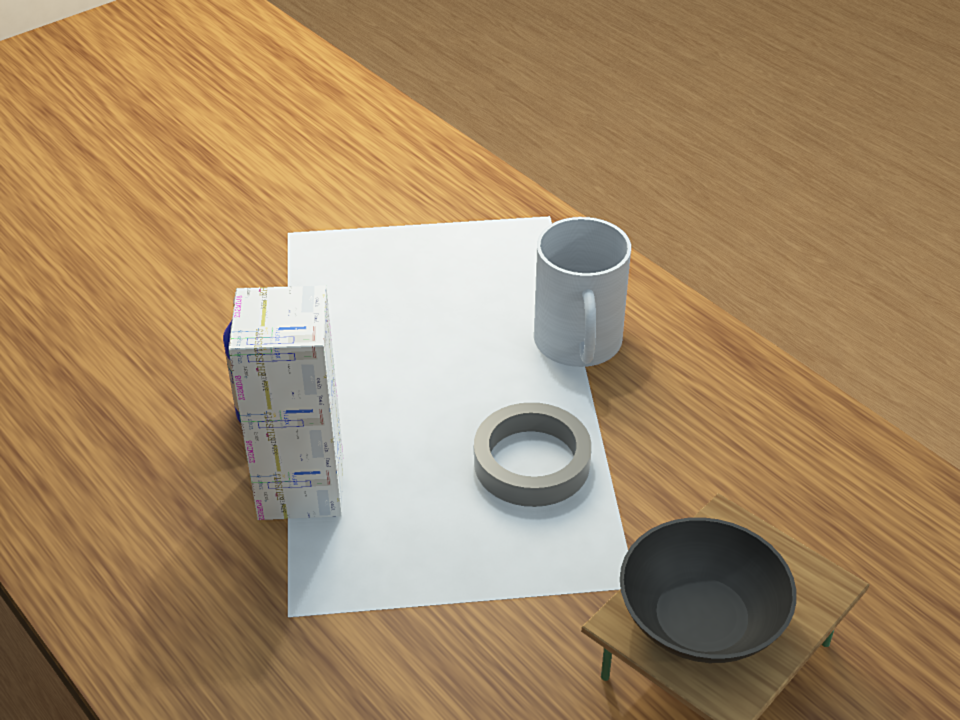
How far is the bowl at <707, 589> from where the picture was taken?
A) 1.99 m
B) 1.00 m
B) 1.00 m

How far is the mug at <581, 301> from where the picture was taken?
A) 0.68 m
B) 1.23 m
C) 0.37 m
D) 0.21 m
B) 1.23 m

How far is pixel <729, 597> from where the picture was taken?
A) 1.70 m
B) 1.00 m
B) 1.00 m

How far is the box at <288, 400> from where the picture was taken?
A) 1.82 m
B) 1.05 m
B) 1.05 m

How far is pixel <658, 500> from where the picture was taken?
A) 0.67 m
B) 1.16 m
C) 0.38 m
B) 1.16 m

